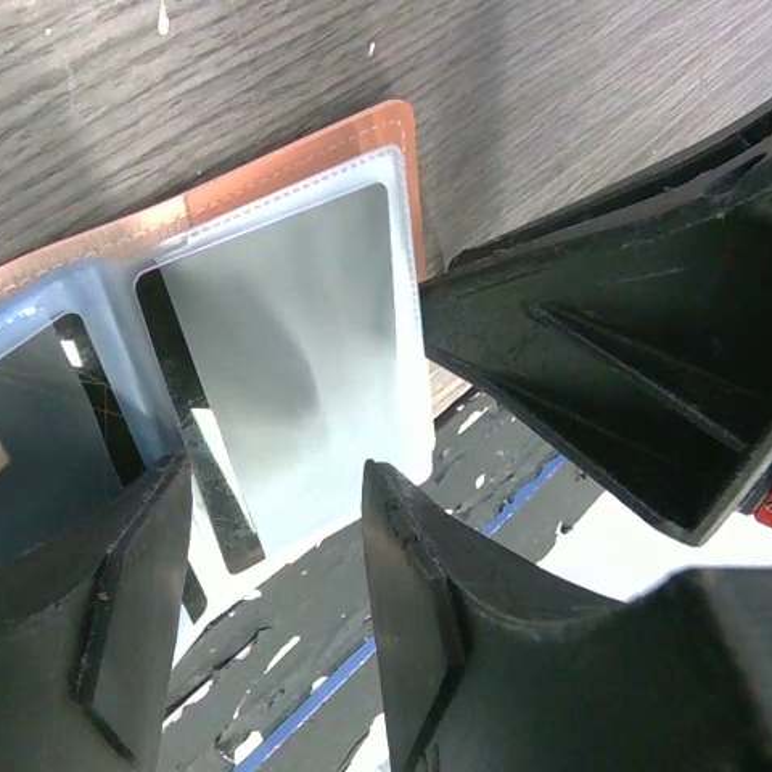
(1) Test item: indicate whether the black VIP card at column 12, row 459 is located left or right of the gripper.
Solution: left
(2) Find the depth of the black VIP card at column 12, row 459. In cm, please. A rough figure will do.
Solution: ~13 centimeters
